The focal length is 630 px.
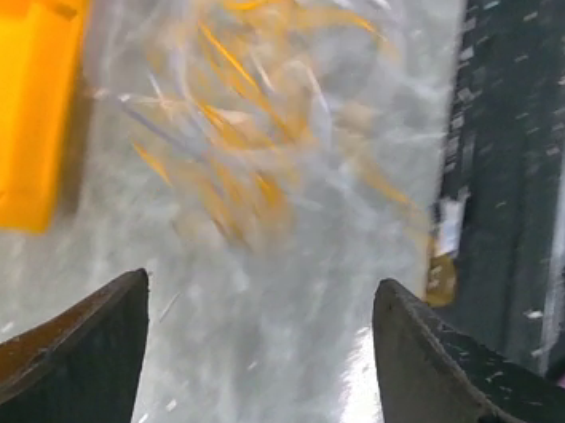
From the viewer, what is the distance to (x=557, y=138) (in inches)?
13.04

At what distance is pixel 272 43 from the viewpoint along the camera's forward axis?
1.088 feet

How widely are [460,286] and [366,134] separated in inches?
3.64

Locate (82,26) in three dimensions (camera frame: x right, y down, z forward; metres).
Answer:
(-0.095, -0.088, 0.297)

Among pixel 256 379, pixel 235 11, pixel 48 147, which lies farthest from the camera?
pixel 235 11

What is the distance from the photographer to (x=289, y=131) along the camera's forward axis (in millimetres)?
327

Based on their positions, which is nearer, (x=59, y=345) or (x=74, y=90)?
(x=59, y=345)

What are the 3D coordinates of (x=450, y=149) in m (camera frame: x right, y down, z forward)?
(0.089, -0.033, 0.330)

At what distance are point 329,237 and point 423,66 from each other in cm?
10.5

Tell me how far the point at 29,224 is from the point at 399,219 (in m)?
0.180

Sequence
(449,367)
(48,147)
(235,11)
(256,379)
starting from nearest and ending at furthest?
(449,367), (48,147), (256,379), (235,11)

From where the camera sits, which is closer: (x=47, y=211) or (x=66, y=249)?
(x=47, y=211)

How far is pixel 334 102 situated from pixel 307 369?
0.138 m

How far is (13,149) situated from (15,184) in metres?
0.016

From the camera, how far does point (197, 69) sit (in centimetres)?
32.8

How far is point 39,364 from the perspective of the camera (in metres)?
0.090

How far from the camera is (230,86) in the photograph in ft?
1.076

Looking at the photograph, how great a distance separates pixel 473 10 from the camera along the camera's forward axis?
339 millimetres

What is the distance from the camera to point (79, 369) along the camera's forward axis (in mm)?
100

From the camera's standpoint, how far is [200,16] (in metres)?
0.331

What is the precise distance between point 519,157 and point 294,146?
119mm

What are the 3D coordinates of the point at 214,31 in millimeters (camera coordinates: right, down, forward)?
(-36, -95, 331)
